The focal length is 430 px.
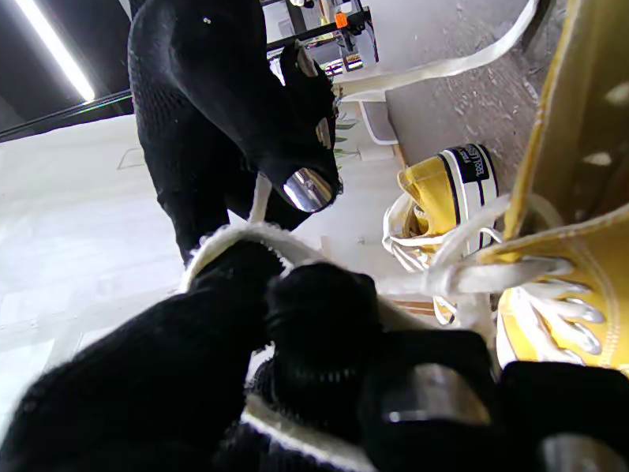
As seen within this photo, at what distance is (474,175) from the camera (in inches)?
11.87

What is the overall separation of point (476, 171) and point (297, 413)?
0.271 metres

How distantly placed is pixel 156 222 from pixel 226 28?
0.578m

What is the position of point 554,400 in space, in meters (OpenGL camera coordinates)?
(0.035, -0.024, -0.060)

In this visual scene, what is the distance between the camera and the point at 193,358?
67mm

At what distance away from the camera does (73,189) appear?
2.602 ft

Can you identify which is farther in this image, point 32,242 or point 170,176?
point 32,242

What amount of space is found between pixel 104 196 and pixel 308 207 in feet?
2.265

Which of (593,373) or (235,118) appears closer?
(593,373)

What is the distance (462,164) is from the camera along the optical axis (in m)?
0.303

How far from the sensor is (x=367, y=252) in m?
0.609

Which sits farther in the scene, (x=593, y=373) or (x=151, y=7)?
(x=151, y=7)

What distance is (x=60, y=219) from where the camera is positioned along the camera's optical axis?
74.7cm

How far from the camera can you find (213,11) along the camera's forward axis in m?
0.172

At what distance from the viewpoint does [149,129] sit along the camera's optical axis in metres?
0.197

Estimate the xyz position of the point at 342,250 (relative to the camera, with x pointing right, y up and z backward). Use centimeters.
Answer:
(4.2, -2.2, -61.8)

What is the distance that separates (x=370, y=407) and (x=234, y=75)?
0.145 meters
